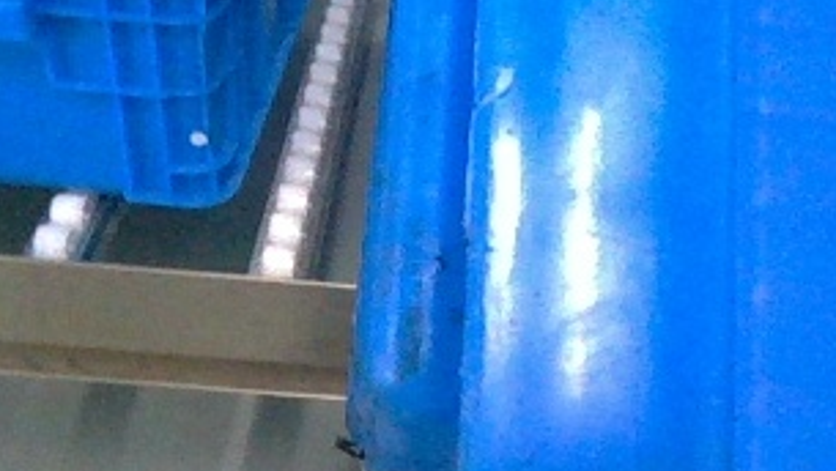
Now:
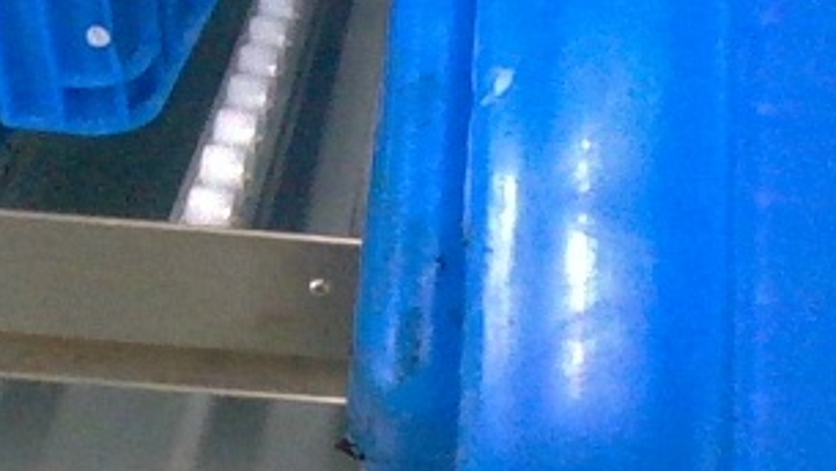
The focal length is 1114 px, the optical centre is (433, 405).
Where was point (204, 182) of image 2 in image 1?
[272, 241]
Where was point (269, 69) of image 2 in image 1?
[315, 149]
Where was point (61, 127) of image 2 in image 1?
[169, 202]
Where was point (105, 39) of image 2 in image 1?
[203, 141]
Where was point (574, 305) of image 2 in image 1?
moved
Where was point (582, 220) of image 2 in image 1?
moved
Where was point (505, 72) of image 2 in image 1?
moved
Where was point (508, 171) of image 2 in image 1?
moved
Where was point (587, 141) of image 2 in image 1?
moved
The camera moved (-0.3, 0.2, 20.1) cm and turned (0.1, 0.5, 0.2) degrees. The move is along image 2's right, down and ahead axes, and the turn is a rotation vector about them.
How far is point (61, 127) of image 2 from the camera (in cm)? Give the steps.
Same point in image 1: (169, 202)
Lens distortion: small
With the camera's turn undone = (169, 202) rotated by (-0.1, -0.5, -0.2) degrees = (158, 205)
Disparity in x = 158 - 61 = 97 px
Pixels from centre = 158 - 433 = -275 px
Depth = (focal length * move right - pixels from centre * move ahead) / disparity = (1114 * (-0.3) - (-275) * 20.1) / 97 = (-334.2 - (-5527.5)) / 97 = 5193.3 / 97 = 53.5 cm
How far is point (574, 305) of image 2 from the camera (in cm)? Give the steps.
Same point in image 1: it moved, so can't triangulate
Depth: about 6.8 cm
